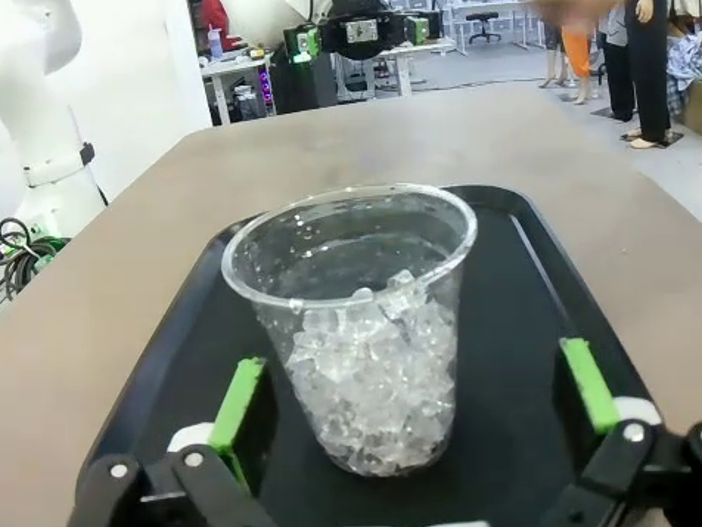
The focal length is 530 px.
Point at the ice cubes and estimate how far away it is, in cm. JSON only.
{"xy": [372, 388], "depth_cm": 17.9}
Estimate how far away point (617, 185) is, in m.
0.443
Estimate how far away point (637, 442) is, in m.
0.088
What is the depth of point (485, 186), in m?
0.439
